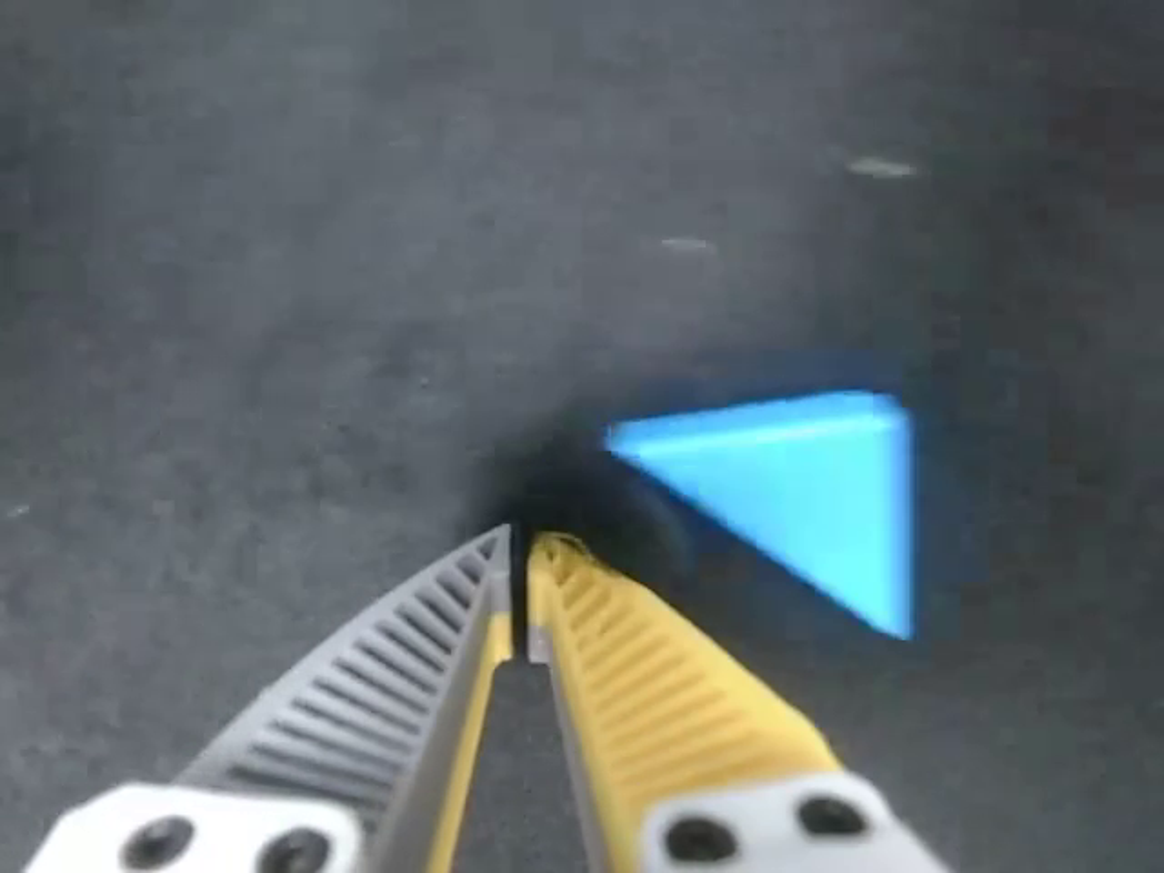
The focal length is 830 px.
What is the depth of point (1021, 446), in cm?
11.9
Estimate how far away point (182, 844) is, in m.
0.07
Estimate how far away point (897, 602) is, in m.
0.13
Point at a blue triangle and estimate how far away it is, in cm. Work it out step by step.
Location: (801, 488)
Edges: (751, 545), (854, 391)
Apparent size = sqrt((854 - 751)^2 + (545 - 391)^2) = 185 px
True size ≈ 2.8 cm
Distance from the camera = focal length * true size / apparent size = 830 * 2.8 / 185 = 12.6 cm
